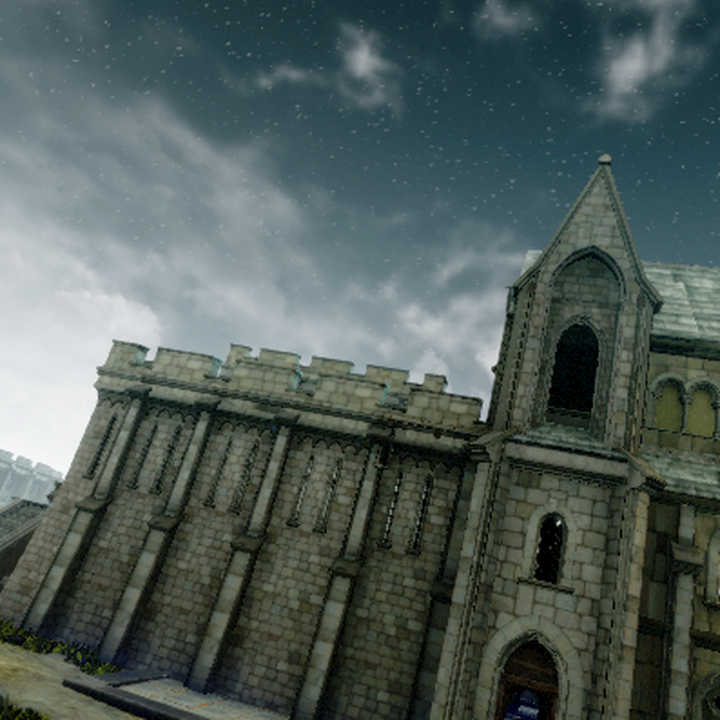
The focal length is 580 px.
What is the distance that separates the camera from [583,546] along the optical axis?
49.6 ft

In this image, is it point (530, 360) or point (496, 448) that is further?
point (530, 360)

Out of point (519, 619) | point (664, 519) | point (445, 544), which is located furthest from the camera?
point (445, 544)

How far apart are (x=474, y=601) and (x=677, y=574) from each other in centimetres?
554

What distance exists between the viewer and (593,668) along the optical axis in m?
13.9

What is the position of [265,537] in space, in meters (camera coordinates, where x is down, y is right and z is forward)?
(6.01, -3.12, 19.24)

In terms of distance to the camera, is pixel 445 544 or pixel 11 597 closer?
pixel 445 544

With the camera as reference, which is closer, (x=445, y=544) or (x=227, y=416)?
(x=445, y=544)

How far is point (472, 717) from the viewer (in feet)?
46.0

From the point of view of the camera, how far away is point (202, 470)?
2098cm

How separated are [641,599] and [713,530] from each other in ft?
9.22

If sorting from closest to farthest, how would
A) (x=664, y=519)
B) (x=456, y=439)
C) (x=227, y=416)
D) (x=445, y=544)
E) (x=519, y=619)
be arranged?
1. (x=519, y=619)
2. (x=664, y=519)
3. (x=445, y=544)
4. (x=456, y=439)
5. (x=227, y=416)

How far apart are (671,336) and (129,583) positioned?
19730mm

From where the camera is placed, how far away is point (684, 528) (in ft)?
50.8

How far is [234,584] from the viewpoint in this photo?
60.0 ft

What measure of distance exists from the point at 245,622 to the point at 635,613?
11540mm

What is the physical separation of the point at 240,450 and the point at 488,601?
10.3 meters

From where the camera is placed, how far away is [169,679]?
17.6m

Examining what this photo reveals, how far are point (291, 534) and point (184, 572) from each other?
3821 millimetres

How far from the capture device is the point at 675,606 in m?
14.6

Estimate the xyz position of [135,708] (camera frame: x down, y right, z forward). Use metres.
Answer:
(8.43, -5.40, 13.78)

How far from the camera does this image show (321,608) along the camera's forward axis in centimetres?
1736

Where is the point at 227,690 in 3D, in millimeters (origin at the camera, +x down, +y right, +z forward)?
(10109, -4011, 17331)
